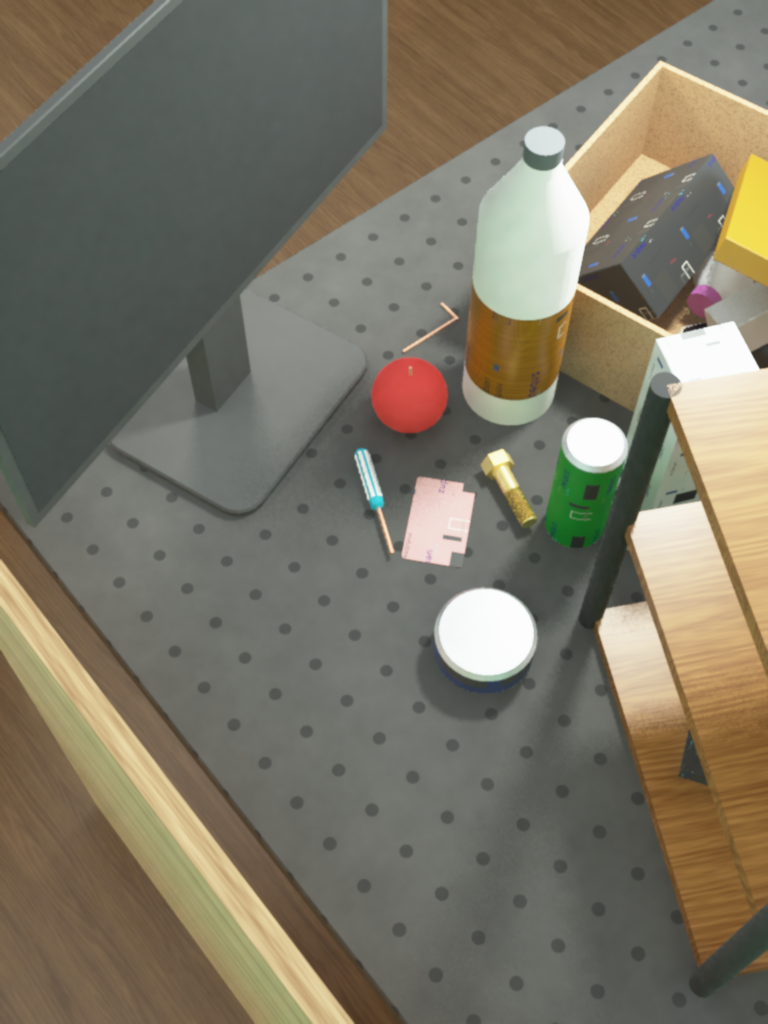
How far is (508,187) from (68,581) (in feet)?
1.642

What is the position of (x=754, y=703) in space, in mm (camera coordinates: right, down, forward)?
(252, 130, 871)

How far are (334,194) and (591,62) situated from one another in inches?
27.05

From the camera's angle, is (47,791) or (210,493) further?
(47,791)

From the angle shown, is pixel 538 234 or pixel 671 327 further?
pixel 671 327

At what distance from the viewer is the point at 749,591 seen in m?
0.733

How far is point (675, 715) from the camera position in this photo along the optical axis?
103.9 centimetres

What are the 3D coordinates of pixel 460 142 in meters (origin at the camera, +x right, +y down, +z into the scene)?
(0.162, -0.780, 2.705)

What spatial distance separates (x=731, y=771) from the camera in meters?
0.847

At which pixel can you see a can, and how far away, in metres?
(484, 640), 1.050 metres

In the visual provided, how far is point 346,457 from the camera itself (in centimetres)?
118.1

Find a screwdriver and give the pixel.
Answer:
(372, 488)

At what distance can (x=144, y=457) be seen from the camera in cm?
116.9

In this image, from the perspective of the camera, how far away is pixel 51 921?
74.39 inches

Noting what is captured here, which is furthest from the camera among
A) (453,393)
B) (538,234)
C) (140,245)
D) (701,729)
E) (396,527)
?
(453,393)

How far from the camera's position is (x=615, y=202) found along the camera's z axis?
134.0 centimetres

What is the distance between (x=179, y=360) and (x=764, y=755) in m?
0.552

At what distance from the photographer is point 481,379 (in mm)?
1159

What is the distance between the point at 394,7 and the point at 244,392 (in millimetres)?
2011
